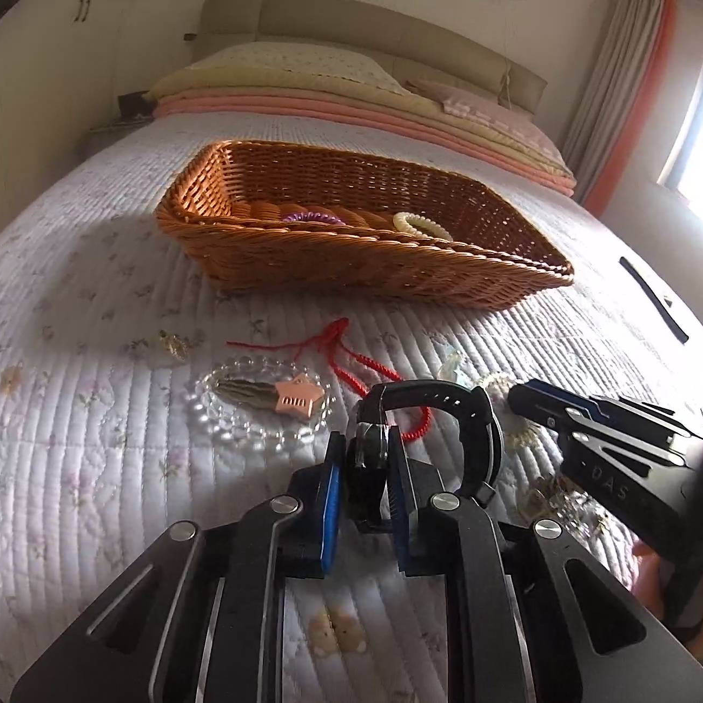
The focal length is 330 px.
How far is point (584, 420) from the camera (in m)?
0.133
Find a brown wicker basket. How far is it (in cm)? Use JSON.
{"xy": [226, 206], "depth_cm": 23.8}
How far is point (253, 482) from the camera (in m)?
0.124
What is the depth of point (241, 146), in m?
0.238
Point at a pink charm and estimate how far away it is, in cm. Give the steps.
Position in the image: (299, 396)
Edge pixels: (275, 389), (319, 399)
Size in the image = √((319 - 275)² + (399 - 389)²) = 45 px
Physical size ≈ 2.1 cm
Depth = focal length · physical size / size in the image = 330 · 2.1 / 45 = 15.4 cm
